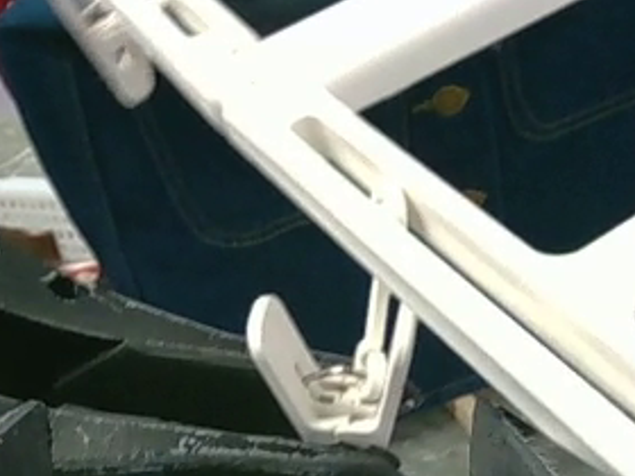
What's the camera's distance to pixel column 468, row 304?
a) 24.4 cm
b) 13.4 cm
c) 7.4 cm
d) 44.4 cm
b
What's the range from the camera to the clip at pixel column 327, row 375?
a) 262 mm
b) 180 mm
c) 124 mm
b
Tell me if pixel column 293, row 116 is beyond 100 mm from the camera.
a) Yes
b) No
a
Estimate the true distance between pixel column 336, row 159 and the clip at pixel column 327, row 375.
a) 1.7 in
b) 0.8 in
a
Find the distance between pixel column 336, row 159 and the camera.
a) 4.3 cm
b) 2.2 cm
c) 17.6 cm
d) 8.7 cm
c
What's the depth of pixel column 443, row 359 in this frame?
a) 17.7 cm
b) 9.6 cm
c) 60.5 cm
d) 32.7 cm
c
